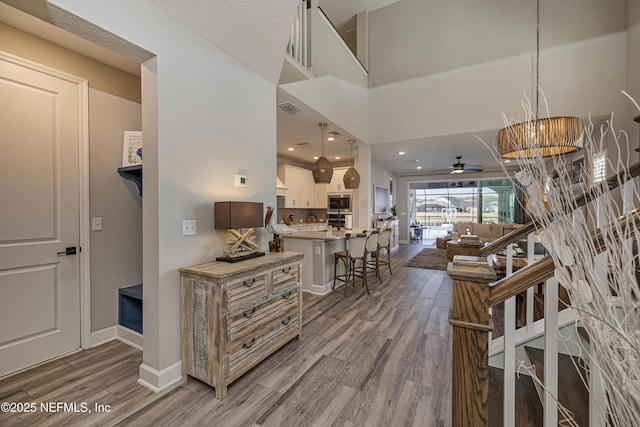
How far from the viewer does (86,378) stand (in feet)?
6.82

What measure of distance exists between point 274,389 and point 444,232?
11.5 m

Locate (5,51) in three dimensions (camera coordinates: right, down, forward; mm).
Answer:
(-2463, -1269, 2084)

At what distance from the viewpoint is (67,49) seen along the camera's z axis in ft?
7.89

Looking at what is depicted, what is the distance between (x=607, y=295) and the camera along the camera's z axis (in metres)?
0.68

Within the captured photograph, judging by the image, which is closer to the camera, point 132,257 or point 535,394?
point 535,394

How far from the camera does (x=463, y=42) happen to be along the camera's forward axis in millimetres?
4742

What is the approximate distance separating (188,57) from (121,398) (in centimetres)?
259

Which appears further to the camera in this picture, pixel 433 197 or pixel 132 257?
pixel 433 197

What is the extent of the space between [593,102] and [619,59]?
625mm

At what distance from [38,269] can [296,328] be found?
89.7 inches

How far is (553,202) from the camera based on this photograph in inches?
29.9

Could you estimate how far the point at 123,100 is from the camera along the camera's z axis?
2.78 m

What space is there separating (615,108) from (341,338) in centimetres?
506

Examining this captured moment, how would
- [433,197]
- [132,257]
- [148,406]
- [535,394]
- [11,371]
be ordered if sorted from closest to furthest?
[535,394] → [148,406] → [11,371] → [132,257] → [433,197]

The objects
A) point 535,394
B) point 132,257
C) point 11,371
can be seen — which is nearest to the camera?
point 535,394

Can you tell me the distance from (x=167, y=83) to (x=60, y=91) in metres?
1.23

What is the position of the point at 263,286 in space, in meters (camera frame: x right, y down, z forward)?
(-0.47, 0.60, 2.20)

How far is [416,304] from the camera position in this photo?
146 inches

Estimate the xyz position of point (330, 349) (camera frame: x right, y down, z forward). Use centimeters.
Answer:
(10, 129, 253)

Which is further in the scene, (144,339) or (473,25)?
(473,25)

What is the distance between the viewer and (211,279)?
73.8 inches

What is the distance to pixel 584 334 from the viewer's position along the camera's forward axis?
167 cm
